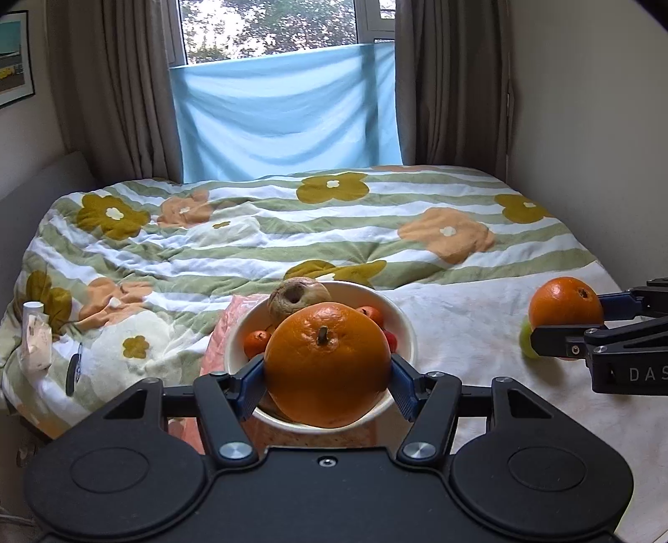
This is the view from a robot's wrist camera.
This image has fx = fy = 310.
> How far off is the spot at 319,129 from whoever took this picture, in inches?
~55.7 inches.
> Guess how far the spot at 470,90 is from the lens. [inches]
~44.9 inches.
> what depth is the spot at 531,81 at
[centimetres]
~90.4 centimetres.
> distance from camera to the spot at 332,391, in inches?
~4.6 inches.
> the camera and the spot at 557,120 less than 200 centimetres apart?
Yes.
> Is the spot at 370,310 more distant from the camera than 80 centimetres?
No.
